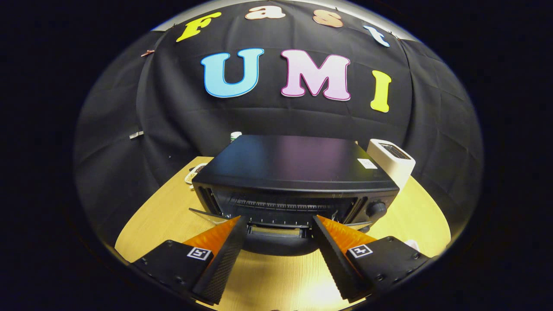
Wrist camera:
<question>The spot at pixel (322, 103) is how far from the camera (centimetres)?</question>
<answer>62.3</answer>
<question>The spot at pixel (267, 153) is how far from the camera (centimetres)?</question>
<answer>25.2</answer>
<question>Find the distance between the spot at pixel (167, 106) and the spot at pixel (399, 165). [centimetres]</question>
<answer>110.5</answer>
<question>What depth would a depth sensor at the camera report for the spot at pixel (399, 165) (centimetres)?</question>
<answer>32.2</answer>
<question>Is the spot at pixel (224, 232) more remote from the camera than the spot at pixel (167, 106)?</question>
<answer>nope</answer>
